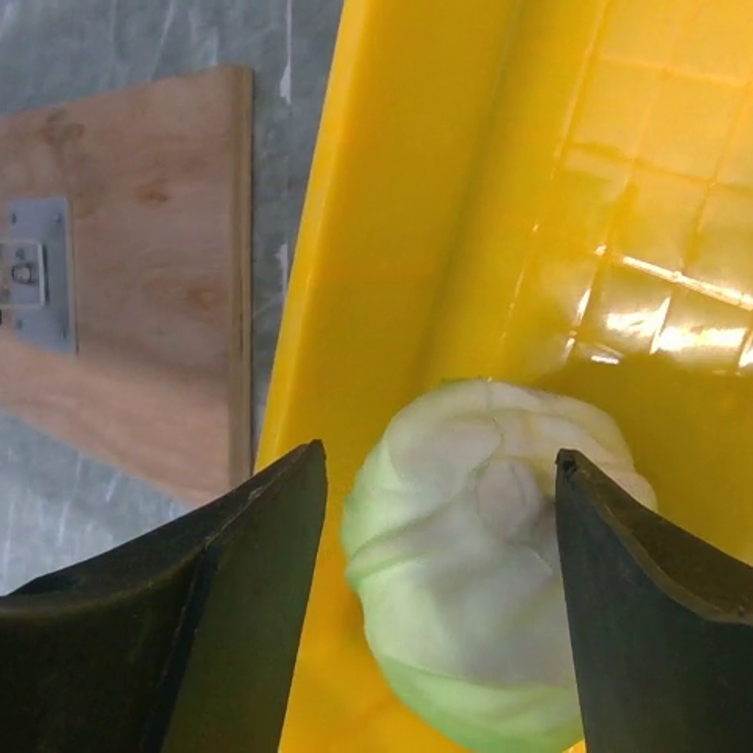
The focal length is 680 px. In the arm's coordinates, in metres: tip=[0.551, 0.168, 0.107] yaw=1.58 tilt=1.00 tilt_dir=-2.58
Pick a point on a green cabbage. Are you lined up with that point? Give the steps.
Green cabbage: at (449, 537)
Going straight down, the gripper lands at: (501, 443)
Gap right in the picture ≈ -0.003 m
Gap up in the picture ≈ -0.020 m
Picture right, in the arm's axes = (cos(yaw), sin(yaw)) = (cos(1.58), sin(1.58)) = (-0.009, 1.000)
Picture up, in the arm's axes = (-sin(yaw), cos(yaw)) = (-1.000, -0.009)
Move = gap right × picture right + gap up × picture up = -0.003 × (-0.009, 1.000) + (-0.020) × (-1.000, -0.009) = (0.020, -0.003) m
New position = tip + move = (0.551, 0.168) + (0.020, -0.003) = (0.571, 0.165) m
Length of the move = √(0.020² + (-0.003)²) = 0.02022 m
Lined up (within 0.02 m)? 0.02022 ≥ 0.02, so no
